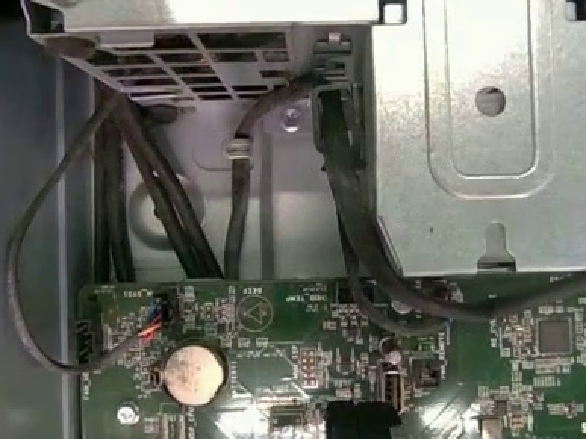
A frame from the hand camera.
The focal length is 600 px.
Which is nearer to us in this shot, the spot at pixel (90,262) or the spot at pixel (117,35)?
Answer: Measured from the camera, the closer of the spot at pixel (90,262) and the spot at pixel (117,35) is the spot at pixel (117,35).
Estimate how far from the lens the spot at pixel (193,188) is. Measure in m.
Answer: The distance between the lens and the spot at pixel (193,188) is 0.223 metres.
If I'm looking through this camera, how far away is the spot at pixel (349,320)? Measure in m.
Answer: Measured from the camera, the spot at pixel (349,320) is 0.206 metres away.
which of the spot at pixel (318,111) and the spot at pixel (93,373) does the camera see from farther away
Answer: Of the spot at pixel (318,111) and the spot at pixel (93,373), the one farther from the camera is the spot at pixel (93,373).
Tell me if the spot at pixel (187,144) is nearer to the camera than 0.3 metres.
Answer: yes
